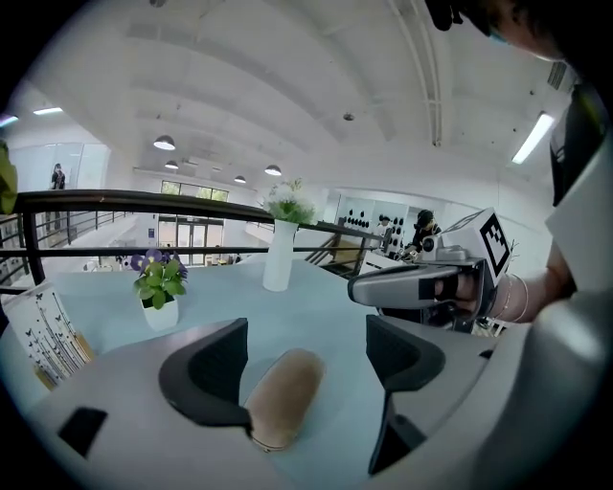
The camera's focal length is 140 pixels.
Q: Pixel (261, 230) closer than 10 m to the lens?
A: yes
Q: What's the camera depth reading for pixel (336, 298)? (Unit: meters) Number only.
A: 0.52
Q: Calculate the distance from pixel (350, 242) to pixel (293, 280). (Unit: meters) Number only.
A: 4.45
Q: Guess how far pixel (370, 224) is from the lens. (Unit: meters) Number only.
A: 5.07
Q: Looking at this photo, would you say pixel (340, 124) is nearer to the camera than pixel (293, 280)?
A: no
